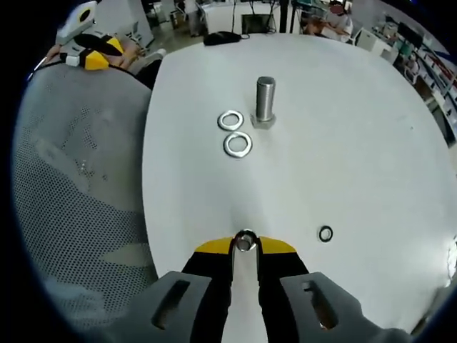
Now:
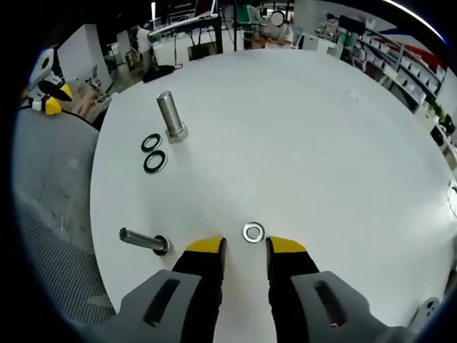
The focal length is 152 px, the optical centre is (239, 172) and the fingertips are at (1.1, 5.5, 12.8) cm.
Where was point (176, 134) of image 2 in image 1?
[264, 121]
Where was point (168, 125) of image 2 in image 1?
[258, 110]
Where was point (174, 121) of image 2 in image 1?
[267, 108]
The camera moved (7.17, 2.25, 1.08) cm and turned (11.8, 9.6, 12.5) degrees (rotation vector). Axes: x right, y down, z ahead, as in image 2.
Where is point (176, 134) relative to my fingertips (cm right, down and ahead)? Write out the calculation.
Same point in image 1: (264, 121)
Lens distortion: too large to triangulate
Estimated depth ≈ 18.4 cm
Right of the camera ≈ -8.3 cm
Down from the camera ≈ -5.0 cm
Offset = (right, down, depth) - fingertips = (-8.3, -5.0, 18.4) - (1.1, 5.5, 12.8) = (-9.4, -10.5, 5.6) cm
Between the fingers? no
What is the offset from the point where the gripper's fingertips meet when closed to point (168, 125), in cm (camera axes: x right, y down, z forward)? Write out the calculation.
Same point in image 1: (258, 110)
Lens distortion: too large to triangulate
Estimated depth ≈ 17.3 cm
Right of the camera ≈ -9.1 cm
Down from the camera ≈ -6.0 cm
Offset = (right, down, depth) - fingertips = (-9.1, -6.0, 17.3) - (1.1, 5.5, 12.8) = (-10.2, -11.5, 4.5) cm
Between the fingers? no
